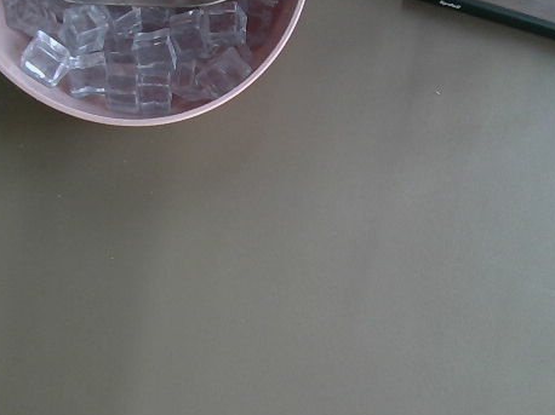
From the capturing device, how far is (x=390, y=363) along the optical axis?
410mm

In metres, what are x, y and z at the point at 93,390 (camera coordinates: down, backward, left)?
(0.129, -0.388, 0.129)

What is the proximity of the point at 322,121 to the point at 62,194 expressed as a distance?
0.19m

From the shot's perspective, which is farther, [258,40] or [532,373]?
[532,373]

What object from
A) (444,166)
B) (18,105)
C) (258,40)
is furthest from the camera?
(444,166)

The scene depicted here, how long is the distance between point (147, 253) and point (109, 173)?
0.06m

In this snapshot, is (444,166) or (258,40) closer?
(258,40)

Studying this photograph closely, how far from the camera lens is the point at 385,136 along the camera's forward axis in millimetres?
413

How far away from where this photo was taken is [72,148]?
390 mm

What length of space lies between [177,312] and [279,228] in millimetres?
94

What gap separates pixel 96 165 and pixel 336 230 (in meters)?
0.18

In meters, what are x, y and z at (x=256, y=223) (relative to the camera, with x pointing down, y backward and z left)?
(0.011, -0.402, 0.015)

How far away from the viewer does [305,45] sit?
0.41 metres

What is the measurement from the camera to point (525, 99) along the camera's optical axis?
0.42 meters

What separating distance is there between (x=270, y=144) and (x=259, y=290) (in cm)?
10.6

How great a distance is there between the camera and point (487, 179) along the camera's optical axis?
0.42 m

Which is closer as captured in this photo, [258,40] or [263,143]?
[258,40]

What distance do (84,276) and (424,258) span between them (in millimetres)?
245

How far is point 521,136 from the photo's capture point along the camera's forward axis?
0.42 meters

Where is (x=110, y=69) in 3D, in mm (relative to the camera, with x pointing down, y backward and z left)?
(-84, -341, 102)

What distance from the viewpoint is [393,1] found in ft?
1.37

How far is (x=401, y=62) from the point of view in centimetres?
41.6

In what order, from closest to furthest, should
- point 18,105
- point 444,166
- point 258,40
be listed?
point 258,40
point 18,105
point 444,166
